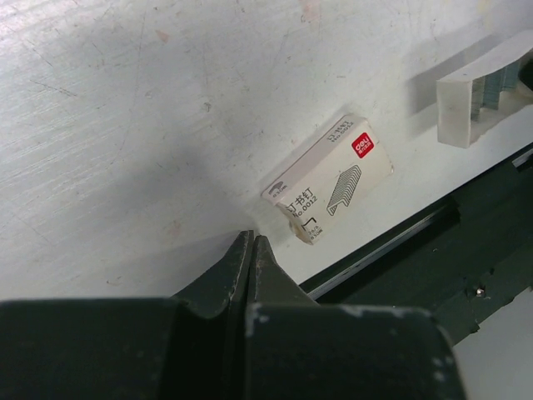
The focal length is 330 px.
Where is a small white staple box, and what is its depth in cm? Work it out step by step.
Location: (346, 162)
Endpoints: (307, 151), (354, 202)
Apparent size = √((354 − 307)² + (202 − 151)²) = 69 px
Actual size ≈ 3.1 cm
Depth = focal length × actual size / apparent size = 330 × 3.1 / 69 = 14.8 cm
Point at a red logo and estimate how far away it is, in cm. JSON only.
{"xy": [363, 145], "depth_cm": 13.6}
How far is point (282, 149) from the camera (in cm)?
14.2
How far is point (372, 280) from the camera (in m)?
0.206
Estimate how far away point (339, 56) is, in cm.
13.4
